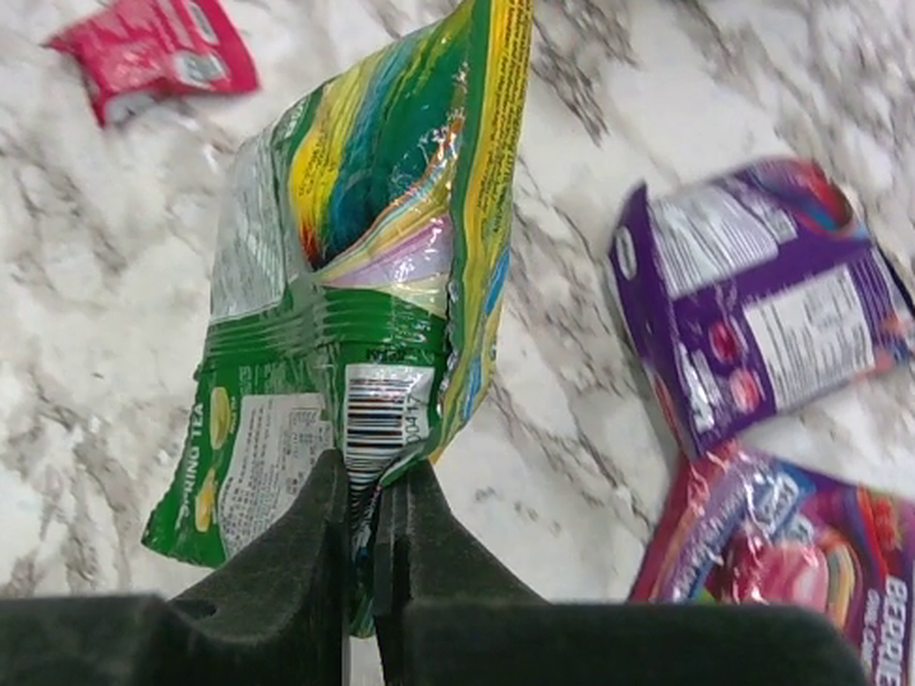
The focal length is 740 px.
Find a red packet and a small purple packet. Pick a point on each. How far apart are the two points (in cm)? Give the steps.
Red packet: pixel (166, 42), depth ≈ 39.3 cm
Small purple packet: pixel (763, 301), depth ≈ 32.9 cm
Difference across the image ≈ 32.3 cm
Depth difference = 39.3 - 32.9 = 6.4 cm
Total distance = √(difference across the image² + depth difference²) = √(32.3² + 6.4²) = 32.9 cm
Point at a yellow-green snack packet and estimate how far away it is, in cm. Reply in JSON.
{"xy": [361, 260], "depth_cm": 13.2}
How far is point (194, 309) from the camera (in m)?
0.371
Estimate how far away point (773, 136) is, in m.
0.404
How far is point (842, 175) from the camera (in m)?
0.398
